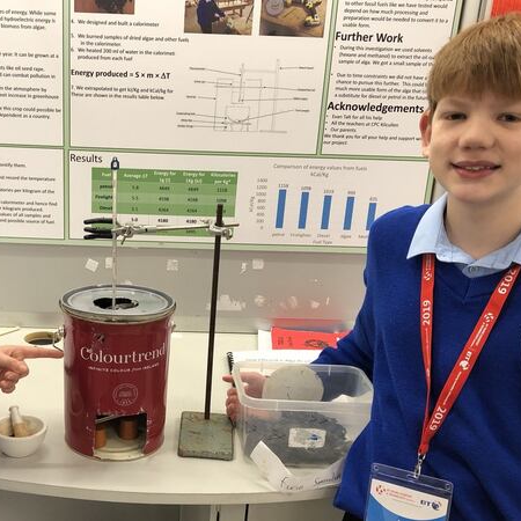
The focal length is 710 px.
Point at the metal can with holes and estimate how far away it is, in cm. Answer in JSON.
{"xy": [116, 368], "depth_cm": 110.5}
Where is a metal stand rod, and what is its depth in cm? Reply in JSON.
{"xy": [212, 317], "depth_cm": 123.8}
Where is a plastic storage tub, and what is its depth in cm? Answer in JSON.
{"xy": [301, 409], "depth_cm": 114.0}
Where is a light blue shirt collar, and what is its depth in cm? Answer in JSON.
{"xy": [493, 262], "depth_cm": 98.8}
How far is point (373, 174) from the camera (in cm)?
158.5
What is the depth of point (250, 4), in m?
1.480
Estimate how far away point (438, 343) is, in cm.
102.0
